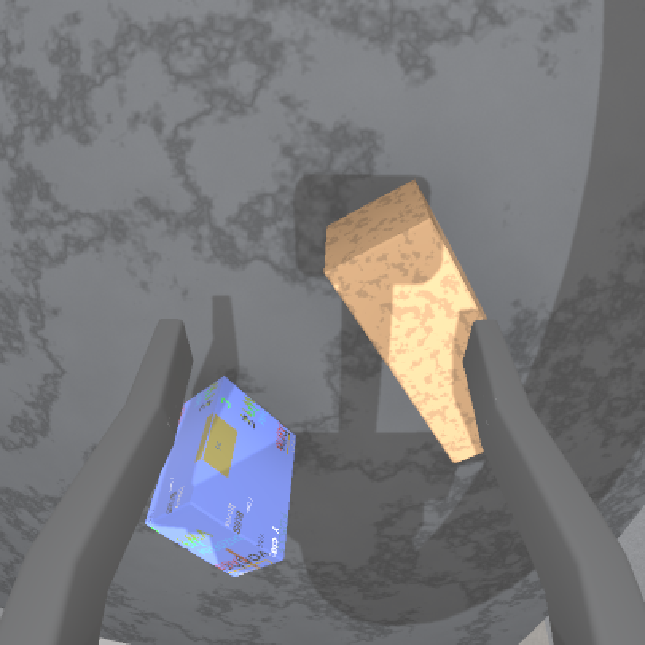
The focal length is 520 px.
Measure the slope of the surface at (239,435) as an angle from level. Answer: 90°
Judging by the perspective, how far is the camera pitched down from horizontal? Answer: 56°
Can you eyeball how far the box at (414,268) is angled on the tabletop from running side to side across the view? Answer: 59°
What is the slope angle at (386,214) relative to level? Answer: 90°
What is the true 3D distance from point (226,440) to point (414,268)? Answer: 0.105 m
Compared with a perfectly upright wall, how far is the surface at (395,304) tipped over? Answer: 90°
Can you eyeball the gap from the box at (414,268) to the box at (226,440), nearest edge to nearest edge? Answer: 0.069 m
